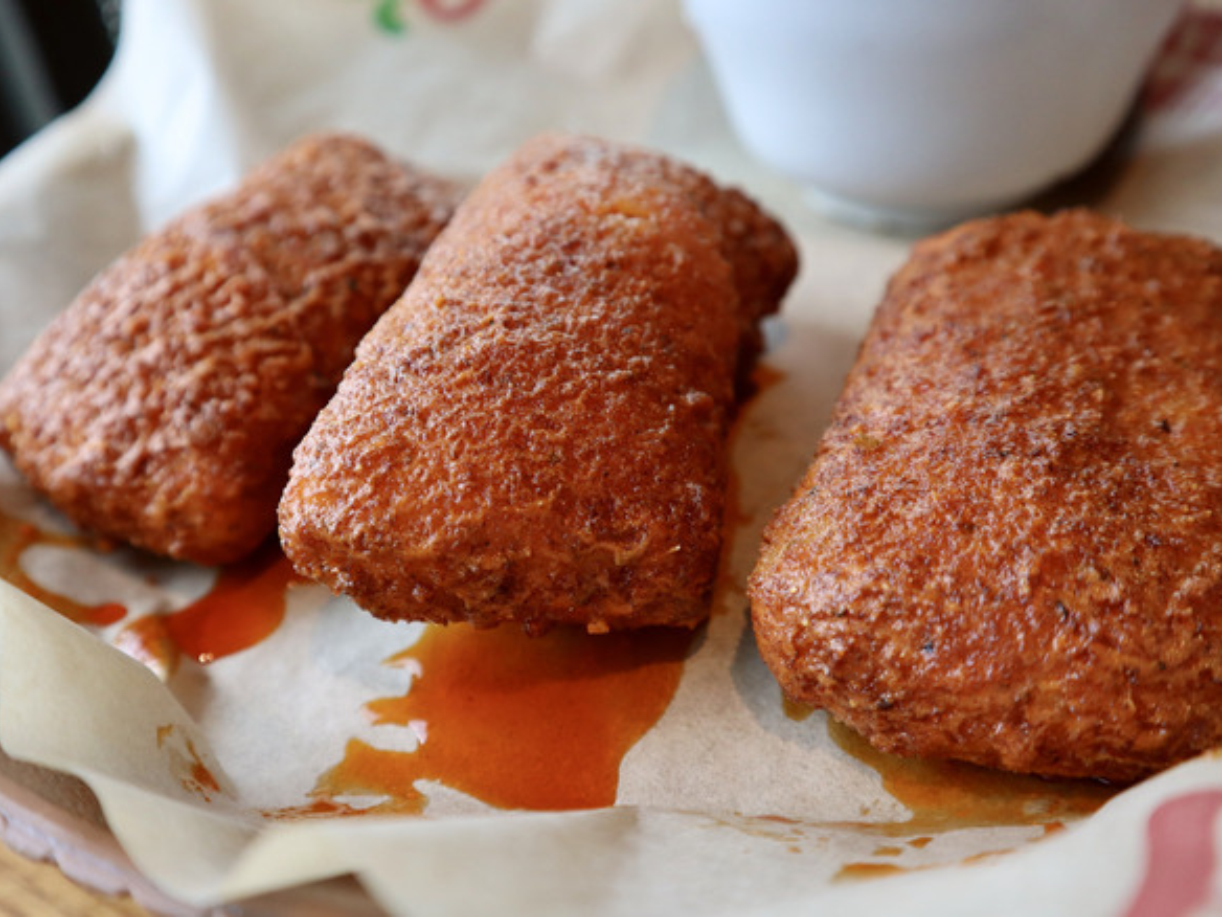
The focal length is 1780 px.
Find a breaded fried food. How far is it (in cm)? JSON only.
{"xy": [1038, 505], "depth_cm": 21.1}
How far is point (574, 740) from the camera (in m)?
0.229
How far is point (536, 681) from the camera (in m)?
0.237
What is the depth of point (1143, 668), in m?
0.201
